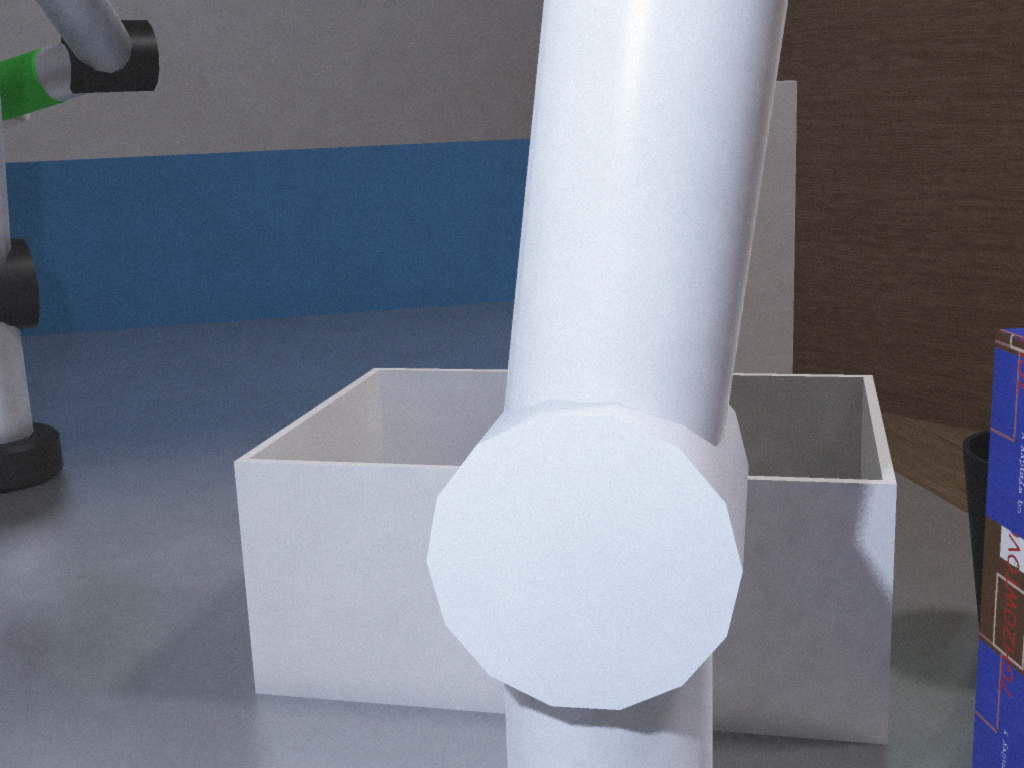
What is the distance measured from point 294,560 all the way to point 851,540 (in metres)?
0.257

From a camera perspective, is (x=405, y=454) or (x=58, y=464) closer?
(x=405, y=454)

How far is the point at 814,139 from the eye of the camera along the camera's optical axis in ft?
13.926

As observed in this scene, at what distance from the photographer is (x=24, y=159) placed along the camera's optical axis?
3.453 metres

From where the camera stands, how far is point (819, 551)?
526mm

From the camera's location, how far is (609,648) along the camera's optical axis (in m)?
0.349

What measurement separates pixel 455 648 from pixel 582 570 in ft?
0.810

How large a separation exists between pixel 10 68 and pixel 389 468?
0.889m

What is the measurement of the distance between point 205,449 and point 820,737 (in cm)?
64.2

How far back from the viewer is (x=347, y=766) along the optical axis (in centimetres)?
53.9

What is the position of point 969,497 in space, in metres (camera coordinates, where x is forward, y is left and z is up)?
(0.606, -0.226, -0.056)

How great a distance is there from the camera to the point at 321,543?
58.0cm

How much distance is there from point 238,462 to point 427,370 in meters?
0.198

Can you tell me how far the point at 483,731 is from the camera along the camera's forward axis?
0.564 m

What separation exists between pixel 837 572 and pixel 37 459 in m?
0.662

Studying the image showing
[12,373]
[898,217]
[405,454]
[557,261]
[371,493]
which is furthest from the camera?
[898,217]

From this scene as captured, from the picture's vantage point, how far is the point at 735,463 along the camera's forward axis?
0.383 m

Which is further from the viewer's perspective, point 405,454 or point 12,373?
point 12,373

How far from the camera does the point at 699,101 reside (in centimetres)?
32.6

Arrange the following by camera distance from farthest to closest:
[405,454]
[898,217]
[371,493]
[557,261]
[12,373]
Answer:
[898,217], [12,373], [405,454], [371,493], [557,261]

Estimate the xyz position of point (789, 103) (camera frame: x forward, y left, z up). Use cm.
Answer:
(295.8, -66.9, 67.6)

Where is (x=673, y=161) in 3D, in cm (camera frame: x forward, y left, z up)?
(32.9, -4.3, 6.0)

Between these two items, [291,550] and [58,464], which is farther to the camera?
[58,464]
